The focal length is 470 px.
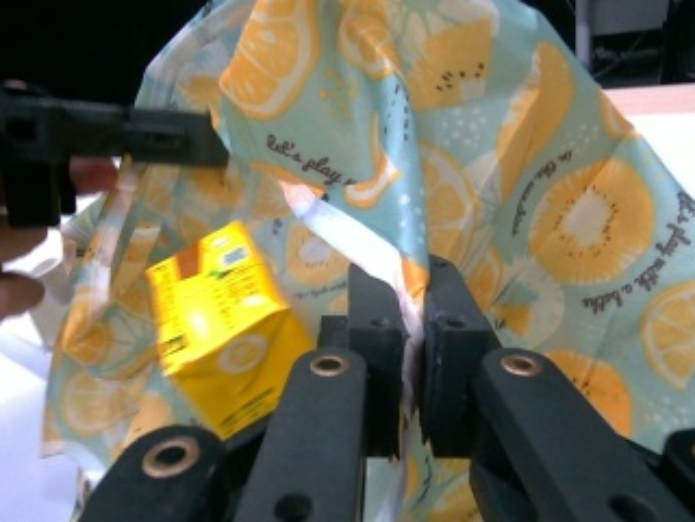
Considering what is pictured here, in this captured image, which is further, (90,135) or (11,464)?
(11,464)

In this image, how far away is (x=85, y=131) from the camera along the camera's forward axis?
165 mm

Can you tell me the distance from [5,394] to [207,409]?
28.5cm

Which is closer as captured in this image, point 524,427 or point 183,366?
point 524,427

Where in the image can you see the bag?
[570, 205]

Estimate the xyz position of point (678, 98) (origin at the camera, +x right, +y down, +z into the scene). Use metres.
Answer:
(0.263, -0.129, 0.366)

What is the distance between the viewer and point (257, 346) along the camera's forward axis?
140mm

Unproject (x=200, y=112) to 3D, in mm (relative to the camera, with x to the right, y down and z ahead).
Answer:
(-59, -60, 192)

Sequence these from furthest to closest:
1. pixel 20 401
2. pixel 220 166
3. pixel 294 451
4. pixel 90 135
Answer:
pixel 20 401 → pixel 220 166 → pixel 90 135 → pixel 294 451

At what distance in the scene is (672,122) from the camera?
12.84 inches

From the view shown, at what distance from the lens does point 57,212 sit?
0.185m

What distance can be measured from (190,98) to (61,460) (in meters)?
0.216

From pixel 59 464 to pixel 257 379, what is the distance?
20.9 centimetres

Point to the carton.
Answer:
(218, 327)

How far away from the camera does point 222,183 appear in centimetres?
20.1

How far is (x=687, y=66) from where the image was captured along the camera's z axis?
0.866 m

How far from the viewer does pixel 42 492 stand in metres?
0.257

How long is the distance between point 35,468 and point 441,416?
28.7cm

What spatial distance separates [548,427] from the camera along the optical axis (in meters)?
0.058
